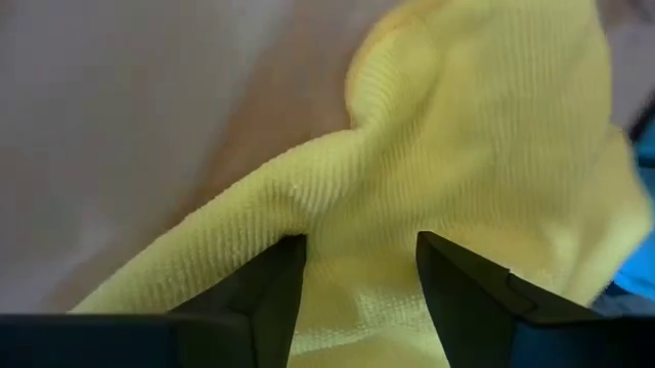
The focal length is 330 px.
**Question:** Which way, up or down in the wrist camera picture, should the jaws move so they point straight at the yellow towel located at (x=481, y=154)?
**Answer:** Go up.

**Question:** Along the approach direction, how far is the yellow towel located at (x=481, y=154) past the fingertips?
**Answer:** Still 0.6in.

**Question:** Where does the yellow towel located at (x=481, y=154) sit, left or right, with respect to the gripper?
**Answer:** For the yellow towel located at (x=481, y=154), it's right.

